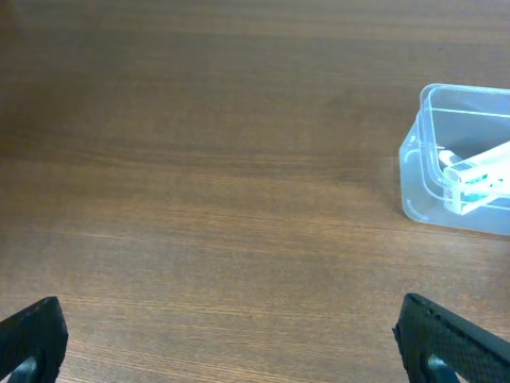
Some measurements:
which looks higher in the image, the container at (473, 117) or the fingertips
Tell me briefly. In the image, the container at (473, 117) appears higher than the fingertips.
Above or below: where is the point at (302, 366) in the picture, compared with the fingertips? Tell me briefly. In the picture, the point at (302, 366) is below the fingertips.
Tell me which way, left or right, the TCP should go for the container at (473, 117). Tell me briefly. Right for the container at (473, 117).
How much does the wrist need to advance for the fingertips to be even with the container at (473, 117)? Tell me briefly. Around 0.316 meters to go.
